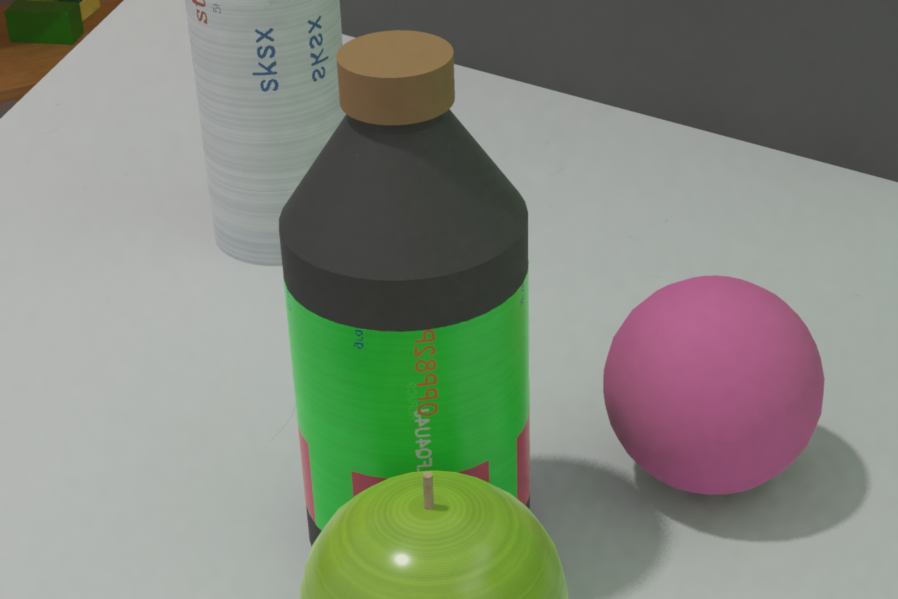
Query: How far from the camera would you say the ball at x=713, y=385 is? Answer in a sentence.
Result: The ball at x=713, y=385 sits about 47.1 cm away.
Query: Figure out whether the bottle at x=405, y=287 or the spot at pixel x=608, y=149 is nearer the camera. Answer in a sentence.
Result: The bottle at x=405, y=287 is the nearer one.
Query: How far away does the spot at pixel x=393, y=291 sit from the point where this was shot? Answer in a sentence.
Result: It's about 41.9 cm away.
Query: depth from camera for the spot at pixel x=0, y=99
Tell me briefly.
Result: Close to 232.2 cm.
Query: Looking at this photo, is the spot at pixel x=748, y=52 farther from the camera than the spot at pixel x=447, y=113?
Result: Yes
